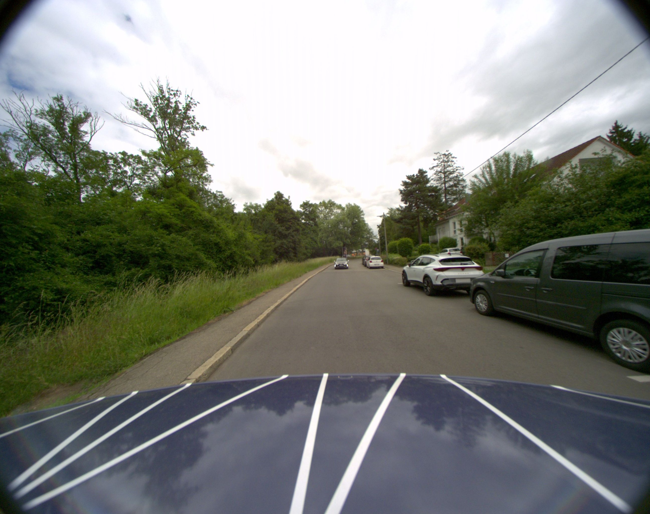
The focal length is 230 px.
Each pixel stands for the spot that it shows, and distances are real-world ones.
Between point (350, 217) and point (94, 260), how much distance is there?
69252 mm

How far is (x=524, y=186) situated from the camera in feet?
70.8

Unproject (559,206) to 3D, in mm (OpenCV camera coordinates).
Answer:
(9699, -2187, 9490)

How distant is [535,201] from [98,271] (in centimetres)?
1843

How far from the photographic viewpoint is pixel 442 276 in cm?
754

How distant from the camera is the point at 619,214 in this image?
7602 mm

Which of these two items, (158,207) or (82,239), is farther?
(158,207)

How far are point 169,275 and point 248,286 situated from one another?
157 inches

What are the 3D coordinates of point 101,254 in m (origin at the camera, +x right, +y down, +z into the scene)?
(-8.31, -0.19, 8.43)

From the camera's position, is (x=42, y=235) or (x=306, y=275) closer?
(x=42, y=235)

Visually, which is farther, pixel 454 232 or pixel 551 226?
pixel 454 232

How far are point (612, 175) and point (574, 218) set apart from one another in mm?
2323

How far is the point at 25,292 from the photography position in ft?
19.3

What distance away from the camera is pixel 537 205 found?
9794 mm

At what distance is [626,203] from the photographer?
761 cm

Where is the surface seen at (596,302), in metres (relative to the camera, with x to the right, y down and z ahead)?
(3.73, 0.59, 3.15)

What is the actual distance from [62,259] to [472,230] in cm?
3268

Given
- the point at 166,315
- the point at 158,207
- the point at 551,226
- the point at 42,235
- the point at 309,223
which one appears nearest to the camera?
the point at 166,315

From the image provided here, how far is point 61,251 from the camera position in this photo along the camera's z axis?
847 cm

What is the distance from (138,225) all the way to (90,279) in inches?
201

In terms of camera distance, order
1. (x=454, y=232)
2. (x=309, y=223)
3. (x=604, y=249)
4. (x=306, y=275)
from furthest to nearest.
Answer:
(x=309, y=223)
(x=454, y=232)
(x=306, y=275)
(x=604, y=249)

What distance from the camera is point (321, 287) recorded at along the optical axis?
40.6ft

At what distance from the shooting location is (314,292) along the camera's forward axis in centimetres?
1098
